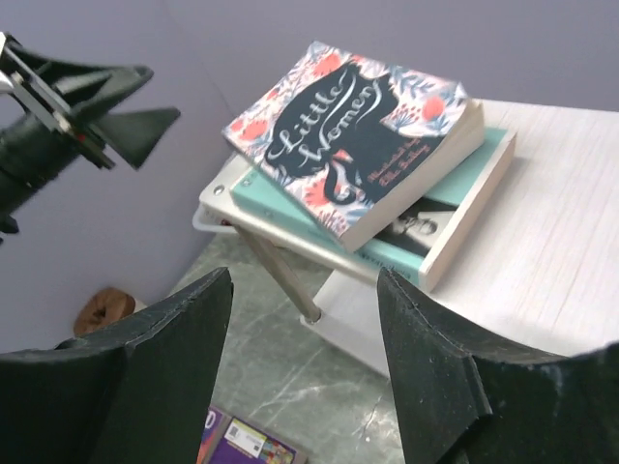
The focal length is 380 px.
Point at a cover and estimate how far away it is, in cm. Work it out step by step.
Location: (349, 123)
Edges: (281, 186), (403, 67)
Apparent span = sqrt((403 - 281)**2 + (186 - 67)**2) = 170 px
Physical span ~ 12.9 cm
Distance from the camera = focal length * physical span / apparent span = 380 * 12.9 / 170 = 28.8 cm
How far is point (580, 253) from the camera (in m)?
0.222
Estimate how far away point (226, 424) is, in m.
0.573
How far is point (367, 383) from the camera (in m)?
0.562
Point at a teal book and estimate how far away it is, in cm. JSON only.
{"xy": [418, 246], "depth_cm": 23.5}
